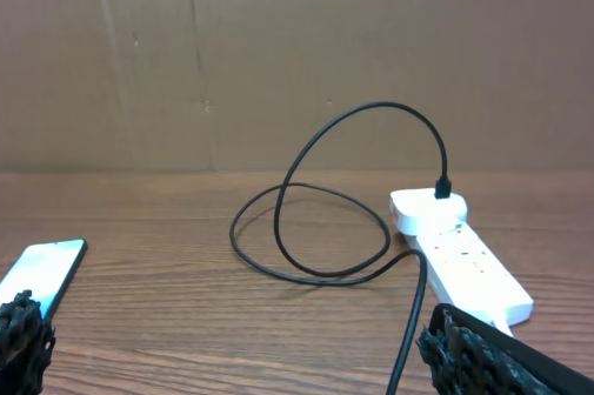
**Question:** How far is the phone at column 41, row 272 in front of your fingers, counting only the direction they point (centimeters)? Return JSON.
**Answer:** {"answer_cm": 26.7}

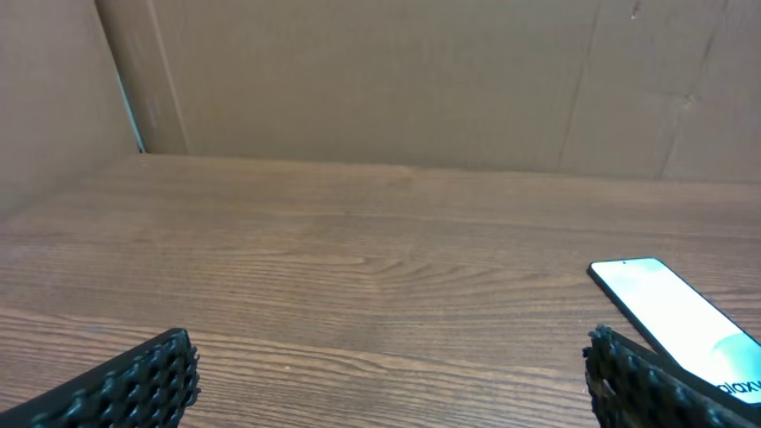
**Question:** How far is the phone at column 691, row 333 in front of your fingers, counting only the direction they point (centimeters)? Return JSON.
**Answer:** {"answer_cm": 16.2}

